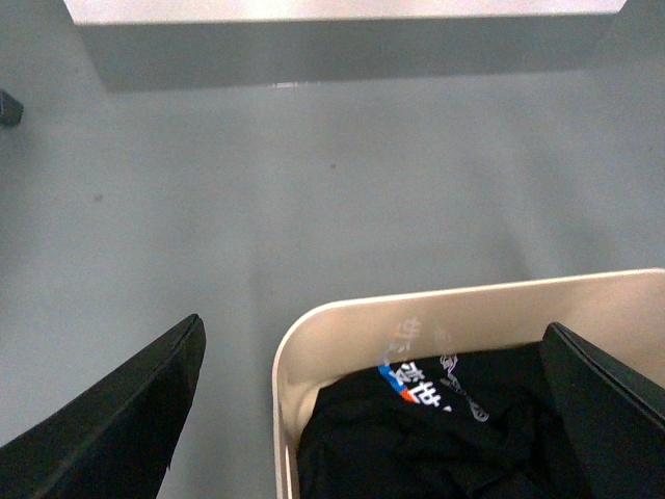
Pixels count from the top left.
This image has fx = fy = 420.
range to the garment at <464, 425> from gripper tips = 397 millimeters
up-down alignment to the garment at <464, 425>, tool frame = down by 309 millimeters
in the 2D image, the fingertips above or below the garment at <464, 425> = above
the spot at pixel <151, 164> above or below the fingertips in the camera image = above
